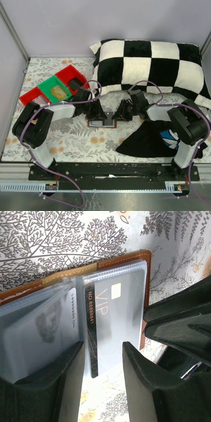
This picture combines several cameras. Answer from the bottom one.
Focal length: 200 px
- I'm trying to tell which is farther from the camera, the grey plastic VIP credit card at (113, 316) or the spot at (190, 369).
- Probably the spot at (190, 369).
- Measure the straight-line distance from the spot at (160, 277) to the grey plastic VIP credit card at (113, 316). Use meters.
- I'd say 0.078m.
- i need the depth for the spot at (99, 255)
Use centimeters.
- That's 13.7cm.
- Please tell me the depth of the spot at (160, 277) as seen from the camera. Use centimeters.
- Looks like 19.8cm.
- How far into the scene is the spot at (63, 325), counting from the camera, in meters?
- About 0.127m from the camera.
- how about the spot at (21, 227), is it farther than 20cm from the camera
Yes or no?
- no
